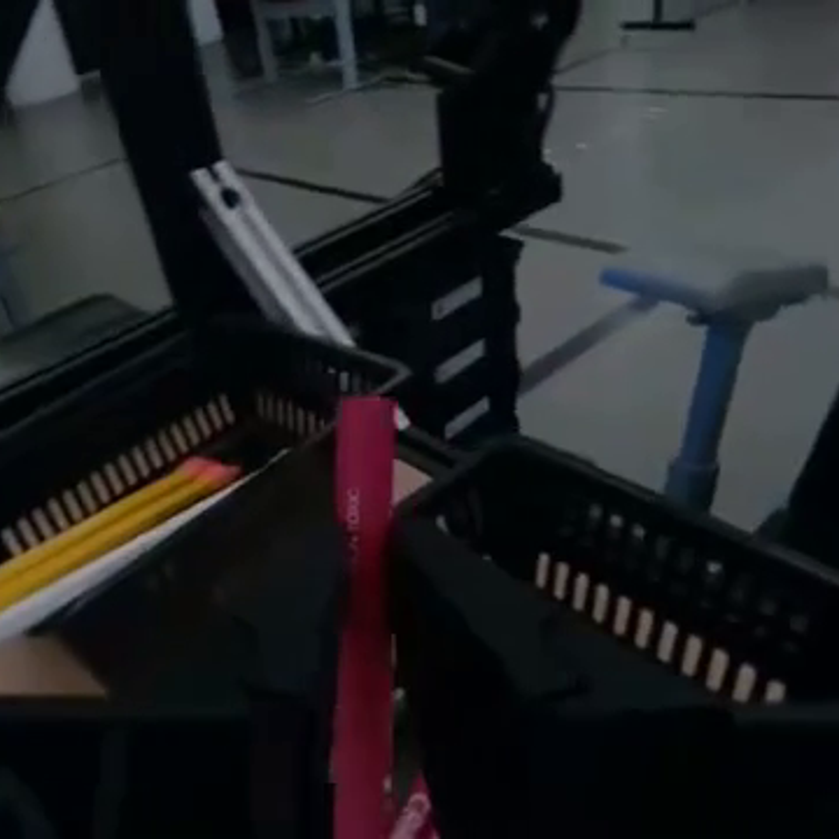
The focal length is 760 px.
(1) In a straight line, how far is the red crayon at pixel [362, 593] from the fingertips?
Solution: 1 centimetre.
